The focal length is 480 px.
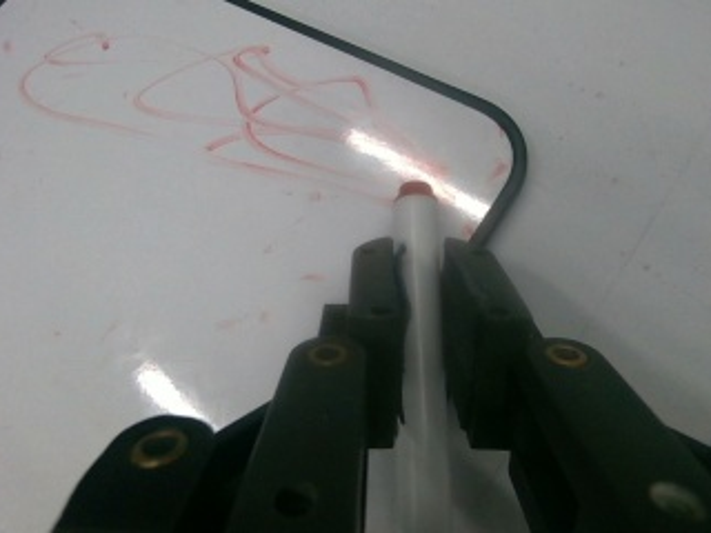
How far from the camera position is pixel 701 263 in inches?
4.10

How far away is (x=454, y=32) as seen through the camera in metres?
0.140

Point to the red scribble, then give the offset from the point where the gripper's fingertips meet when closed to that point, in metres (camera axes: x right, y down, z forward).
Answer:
[241, 109], offset (-0.048, -0.053, 0.033)

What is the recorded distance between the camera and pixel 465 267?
8.6 cm

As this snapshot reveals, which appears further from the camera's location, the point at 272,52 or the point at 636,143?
the point at 272,52

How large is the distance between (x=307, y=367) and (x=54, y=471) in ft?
0.304

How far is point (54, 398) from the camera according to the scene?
128 mm

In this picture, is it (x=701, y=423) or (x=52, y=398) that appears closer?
(x=701, y=423)

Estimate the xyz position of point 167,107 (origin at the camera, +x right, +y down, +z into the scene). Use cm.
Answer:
(-5.8, -4.9, 15.2)

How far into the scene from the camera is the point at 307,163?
13.3cm

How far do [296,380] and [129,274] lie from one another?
0.088m

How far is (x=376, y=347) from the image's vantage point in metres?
0.076

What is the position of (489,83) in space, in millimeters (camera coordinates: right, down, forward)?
(37, -51, 131)

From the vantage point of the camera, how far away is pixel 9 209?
15.3cm

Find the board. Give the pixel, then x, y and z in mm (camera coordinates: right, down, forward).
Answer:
(132,243), at (-62, -7, 138)

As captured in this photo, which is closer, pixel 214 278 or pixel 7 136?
pixel 214 278

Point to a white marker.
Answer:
[418, 227]

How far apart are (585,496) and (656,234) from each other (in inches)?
3.16

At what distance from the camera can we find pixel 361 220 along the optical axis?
123 millimetres

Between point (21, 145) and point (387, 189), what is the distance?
0.124 metres
